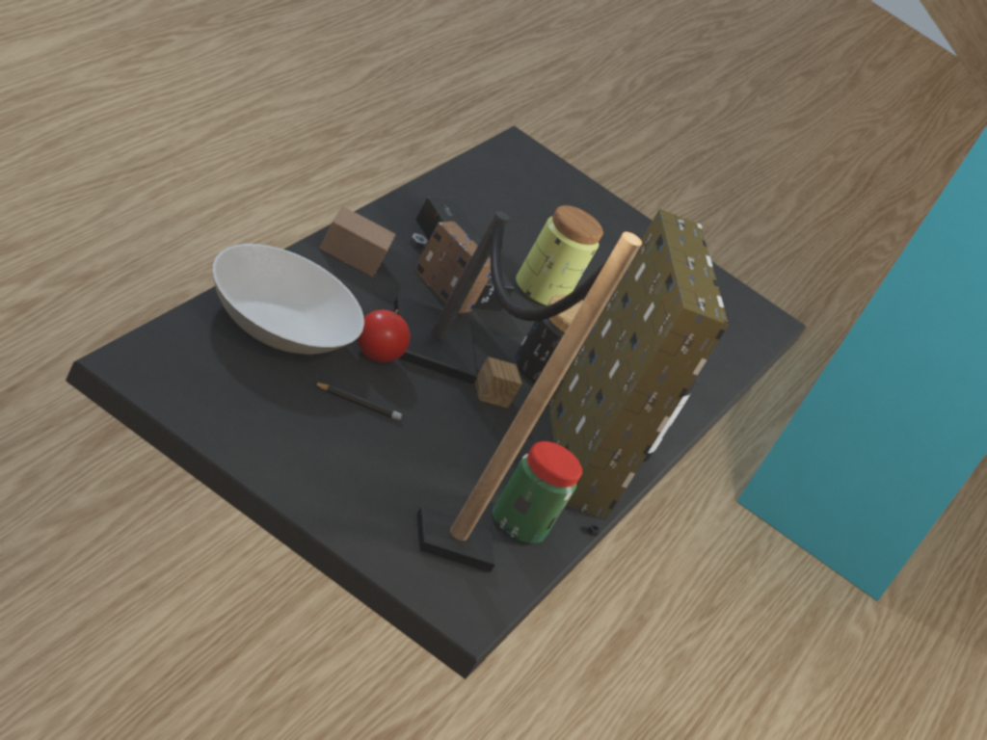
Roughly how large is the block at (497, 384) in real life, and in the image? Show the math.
Real size ~ 5.0 cm
Endpoints: (493, 403), (504, 362)
Size in the image = sqrt((504 - 493)**2 + (403 - 362)**2) = 42 px
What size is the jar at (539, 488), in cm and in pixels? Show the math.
Real size ~ 11.2 cm
Endpoints: (510, 536), (564, 448)
Size in the image = sqrt((564 - 510)**2 + (536 - 448)**2) = 103 px
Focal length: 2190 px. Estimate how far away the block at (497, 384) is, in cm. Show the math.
Depth = focal length * real size / size in the image = 2190 * 5.0 / 42 = 260.7 cm
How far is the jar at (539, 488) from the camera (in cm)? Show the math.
Depth = focal length * real size / size in the image = 2190 * 11.2 / 103 = 238.1 cm
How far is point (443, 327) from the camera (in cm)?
260.1
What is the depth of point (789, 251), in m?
5.076
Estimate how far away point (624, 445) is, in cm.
242.9
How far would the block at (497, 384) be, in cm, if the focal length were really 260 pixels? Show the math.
Depth = focal length * real size / size in the image = 260 * 5.0 / 42 = 31.0 cm
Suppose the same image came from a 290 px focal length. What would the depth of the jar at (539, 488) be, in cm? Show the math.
Depth = focal length * real size / size in the image = 290 * 11.2 / 103 = 31.5 cm
